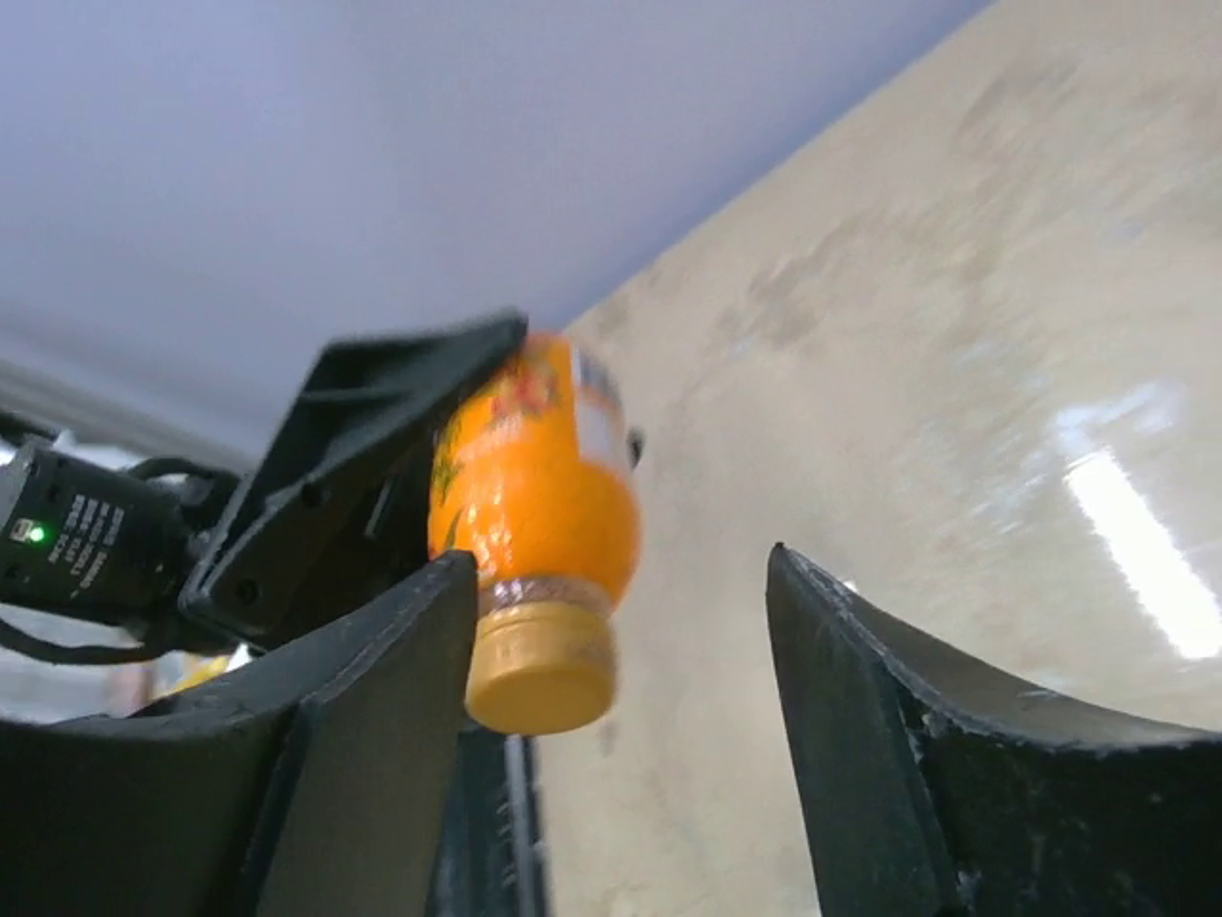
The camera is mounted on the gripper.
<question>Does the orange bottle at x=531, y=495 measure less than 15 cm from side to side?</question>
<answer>Yes</answer>
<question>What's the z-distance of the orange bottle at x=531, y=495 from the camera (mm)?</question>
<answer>~202 mm</answer>
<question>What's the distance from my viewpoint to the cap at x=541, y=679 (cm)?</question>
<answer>~18.3 cm</answer>
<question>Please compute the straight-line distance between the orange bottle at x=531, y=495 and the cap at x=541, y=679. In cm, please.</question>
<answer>~4.8 cm</answer>
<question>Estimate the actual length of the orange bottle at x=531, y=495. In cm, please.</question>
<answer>~12.0 cm</answer>
